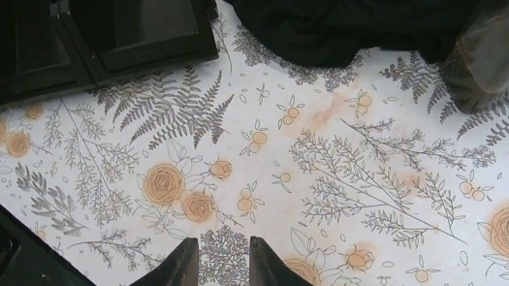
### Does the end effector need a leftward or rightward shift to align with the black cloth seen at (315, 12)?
Right

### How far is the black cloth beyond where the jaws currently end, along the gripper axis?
0.245 m

